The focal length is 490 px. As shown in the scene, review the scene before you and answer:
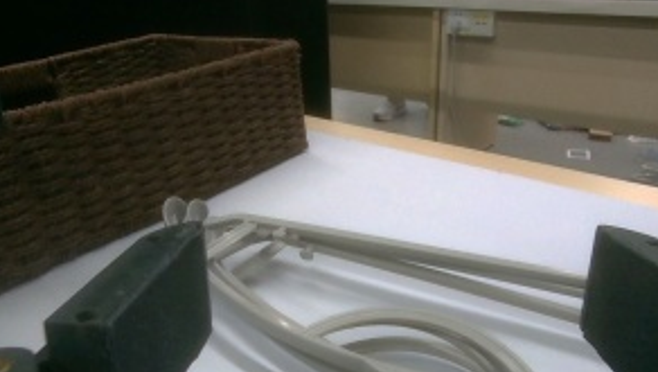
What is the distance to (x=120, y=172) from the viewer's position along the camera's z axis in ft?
1.350

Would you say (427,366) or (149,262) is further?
(427,366)

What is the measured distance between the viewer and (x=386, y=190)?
492 mm

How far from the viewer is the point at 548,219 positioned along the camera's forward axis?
424 mm

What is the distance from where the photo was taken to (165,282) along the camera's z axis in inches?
3.18

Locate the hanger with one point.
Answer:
(404, 337)

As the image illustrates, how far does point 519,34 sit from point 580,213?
4.521ft

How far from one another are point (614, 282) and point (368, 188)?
40.5cm

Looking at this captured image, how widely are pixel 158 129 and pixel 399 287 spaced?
0.804 feet

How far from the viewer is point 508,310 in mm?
318

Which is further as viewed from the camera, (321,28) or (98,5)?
(321,28)

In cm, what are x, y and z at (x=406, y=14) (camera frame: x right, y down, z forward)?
(29.7, -64.7, 188.3)

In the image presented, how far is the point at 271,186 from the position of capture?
514mm

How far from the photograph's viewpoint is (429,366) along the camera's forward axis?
0.272 metres

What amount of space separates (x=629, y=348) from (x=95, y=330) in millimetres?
92

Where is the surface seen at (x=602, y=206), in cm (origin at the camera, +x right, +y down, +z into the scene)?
(25.4, 1.9, 44.1)

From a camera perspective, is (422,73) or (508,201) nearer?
(508,201)

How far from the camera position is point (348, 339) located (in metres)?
0.302
